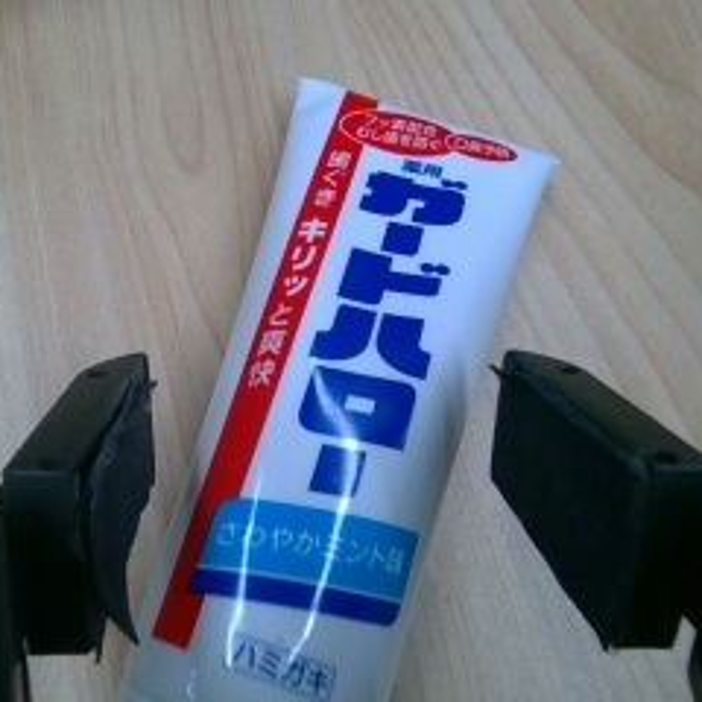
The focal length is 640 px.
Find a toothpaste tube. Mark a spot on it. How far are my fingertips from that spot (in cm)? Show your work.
Where the fingertips would meet: pixel (321, 387), depth ≈ 11.2 cm
Toothpaste tube: pixel (408, 194), depth ≈ 12.7 cm
Forward = object depth − fingertip depth = 12.7 − 11.2 = 1.5 cm
Right of the fingertips ≈ 1.8 cm
Down from the fingertips ≈ -3.8 cm
Distance = √(forward² + right² + down²) = √(1.5² + 1.8² + (-3.8)²) = 4.5 cm
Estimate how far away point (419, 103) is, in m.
0.158
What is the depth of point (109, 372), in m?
0.090
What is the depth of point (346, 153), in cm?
12.9
